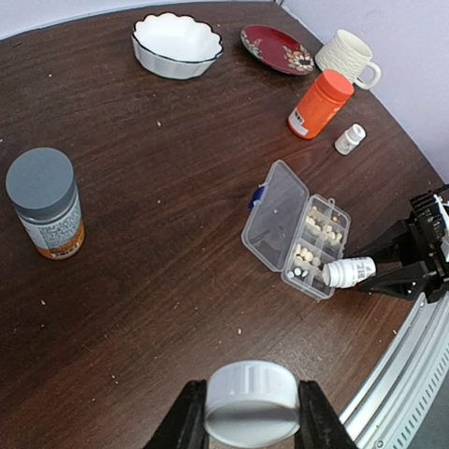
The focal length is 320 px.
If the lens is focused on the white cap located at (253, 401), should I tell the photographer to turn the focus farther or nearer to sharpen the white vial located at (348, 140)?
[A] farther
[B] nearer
[A] farther

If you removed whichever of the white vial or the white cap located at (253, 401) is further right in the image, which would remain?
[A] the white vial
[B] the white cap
[B] the white cap

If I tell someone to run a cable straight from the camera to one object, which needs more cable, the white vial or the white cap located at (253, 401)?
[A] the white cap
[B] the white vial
[B] the white vial

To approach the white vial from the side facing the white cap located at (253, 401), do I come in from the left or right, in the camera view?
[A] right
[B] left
[B] left

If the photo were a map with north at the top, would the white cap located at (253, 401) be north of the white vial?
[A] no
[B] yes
[A] no

